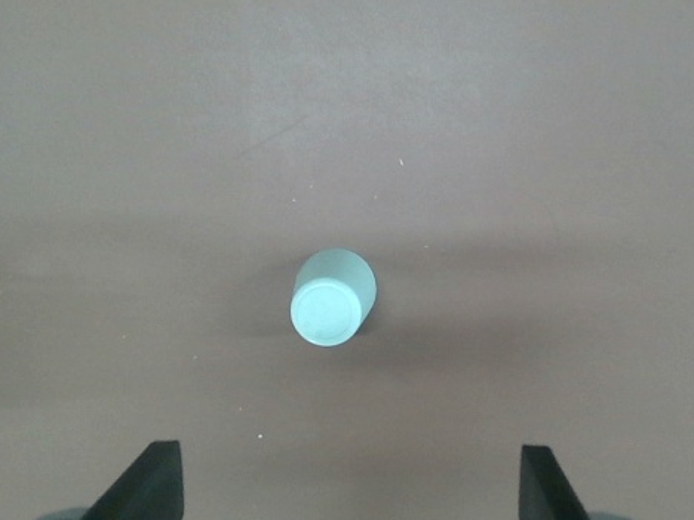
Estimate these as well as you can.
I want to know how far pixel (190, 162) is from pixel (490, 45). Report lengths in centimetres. The distance is about 28.6 cm.
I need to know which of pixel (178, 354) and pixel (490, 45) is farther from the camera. It would be pixel (178, 354).
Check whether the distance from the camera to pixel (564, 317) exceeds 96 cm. No
